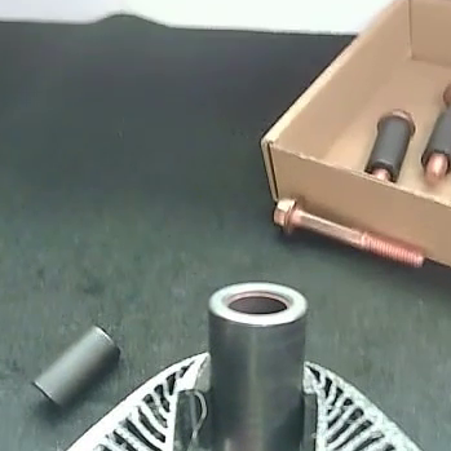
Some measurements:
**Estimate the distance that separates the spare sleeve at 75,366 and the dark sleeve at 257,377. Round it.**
It's about 18 cm.

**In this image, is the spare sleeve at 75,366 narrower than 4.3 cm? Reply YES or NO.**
YES

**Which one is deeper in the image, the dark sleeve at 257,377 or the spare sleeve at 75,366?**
The spare sleeve is deeper.

